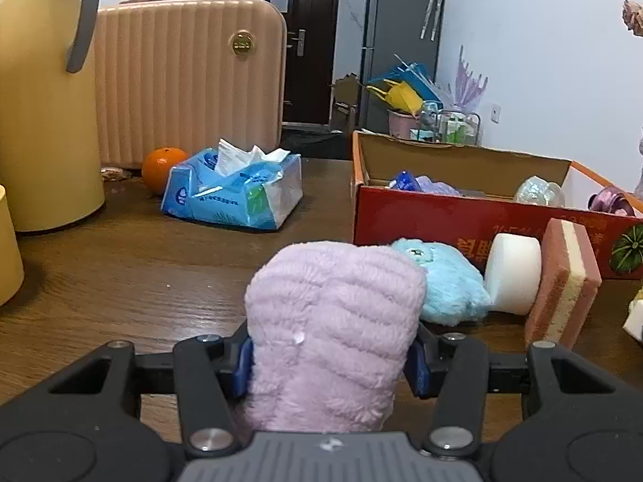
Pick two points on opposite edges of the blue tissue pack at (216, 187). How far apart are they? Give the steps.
True size ≈ 14.9 cm
Edge pixels: (167, 184), (301, 193)
Size in pixels = √((301 − 167)² + (193 − 184)²) = 134 px
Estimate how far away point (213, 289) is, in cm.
30.4
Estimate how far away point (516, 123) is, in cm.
164.9
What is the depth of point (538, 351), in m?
0.092
